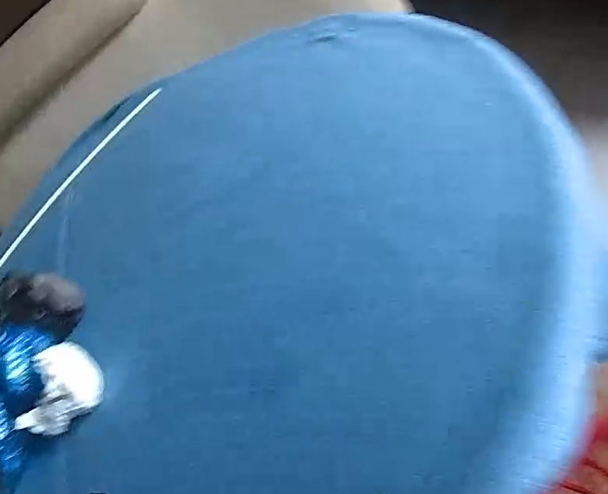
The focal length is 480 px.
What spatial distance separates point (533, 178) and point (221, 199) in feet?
0.745

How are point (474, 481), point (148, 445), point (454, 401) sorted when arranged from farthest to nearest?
point (148, 445)
point (454, 401)
point (474, 481)

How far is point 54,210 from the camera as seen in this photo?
0.617m

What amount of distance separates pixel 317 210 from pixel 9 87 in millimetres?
683

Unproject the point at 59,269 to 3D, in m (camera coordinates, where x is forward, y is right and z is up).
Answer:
(0.457, -0.255, -0.014)

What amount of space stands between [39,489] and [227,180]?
10.69 inches

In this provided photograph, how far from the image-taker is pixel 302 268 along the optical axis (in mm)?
265

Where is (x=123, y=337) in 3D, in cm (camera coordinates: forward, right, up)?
(30.7, -12.3, -5.9)

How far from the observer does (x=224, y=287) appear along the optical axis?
288mm

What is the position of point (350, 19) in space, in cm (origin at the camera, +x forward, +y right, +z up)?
(52.7, 6.3, 27.6)

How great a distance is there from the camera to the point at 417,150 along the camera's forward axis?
290 millimetres

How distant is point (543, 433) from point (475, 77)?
0.259 m

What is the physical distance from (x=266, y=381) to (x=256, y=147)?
23.2 cm

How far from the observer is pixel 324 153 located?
0.338 m

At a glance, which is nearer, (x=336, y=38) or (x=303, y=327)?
(x=303, y=327)

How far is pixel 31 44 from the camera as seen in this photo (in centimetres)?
66.9

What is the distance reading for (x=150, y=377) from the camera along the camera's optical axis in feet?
0.870

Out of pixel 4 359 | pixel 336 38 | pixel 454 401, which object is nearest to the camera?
pixel 454 401

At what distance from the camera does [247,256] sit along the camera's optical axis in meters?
0.298

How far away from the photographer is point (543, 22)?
1477 mm

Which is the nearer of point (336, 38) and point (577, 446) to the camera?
point (577, 446)

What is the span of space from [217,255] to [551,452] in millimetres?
235

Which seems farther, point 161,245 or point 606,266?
point 161,245
